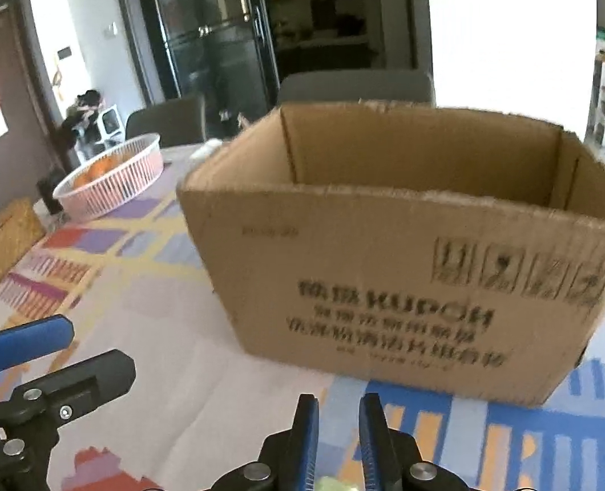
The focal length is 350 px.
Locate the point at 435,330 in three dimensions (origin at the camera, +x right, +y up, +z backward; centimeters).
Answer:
(6.9, -4.3, -17.1)

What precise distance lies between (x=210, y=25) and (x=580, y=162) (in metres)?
1.837

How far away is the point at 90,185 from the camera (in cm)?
54.4

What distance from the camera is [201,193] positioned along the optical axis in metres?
0.175

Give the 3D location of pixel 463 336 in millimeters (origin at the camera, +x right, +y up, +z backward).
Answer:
(84, -45, -165)

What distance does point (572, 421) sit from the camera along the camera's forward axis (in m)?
0.165

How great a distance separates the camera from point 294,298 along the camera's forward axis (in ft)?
0.651

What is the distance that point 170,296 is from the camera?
13.93 inches

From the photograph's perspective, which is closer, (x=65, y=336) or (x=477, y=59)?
(x=65, y=336)

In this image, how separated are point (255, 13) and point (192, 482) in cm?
171.6

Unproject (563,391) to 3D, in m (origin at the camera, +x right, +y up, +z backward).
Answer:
(0.186, -0.097, -0.185)

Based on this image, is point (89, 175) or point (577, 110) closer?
point (89, 175)

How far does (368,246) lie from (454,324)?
6.1cm

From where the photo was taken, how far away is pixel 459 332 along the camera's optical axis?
165mm

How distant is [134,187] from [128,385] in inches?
22.84

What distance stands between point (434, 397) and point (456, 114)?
204 millimetres

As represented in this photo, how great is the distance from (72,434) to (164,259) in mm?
235

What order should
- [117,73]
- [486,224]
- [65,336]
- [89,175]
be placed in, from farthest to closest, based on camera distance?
[117,73] → [89,175] → [65,336] → [486,224]

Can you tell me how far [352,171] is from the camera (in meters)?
0.293

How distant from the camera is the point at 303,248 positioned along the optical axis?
171 mm

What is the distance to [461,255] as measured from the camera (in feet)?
0.450

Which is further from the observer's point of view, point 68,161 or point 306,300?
point 68,161

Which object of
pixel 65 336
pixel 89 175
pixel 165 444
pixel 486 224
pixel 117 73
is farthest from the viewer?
pixel 117 73
